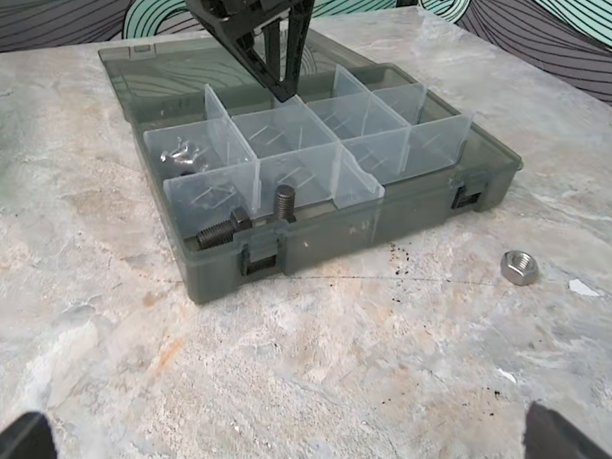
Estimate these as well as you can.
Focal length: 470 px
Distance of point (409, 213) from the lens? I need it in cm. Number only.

38

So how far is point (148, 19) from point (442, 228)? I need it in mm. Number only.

523

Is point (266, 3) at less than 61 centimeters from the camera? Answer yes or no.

Yes

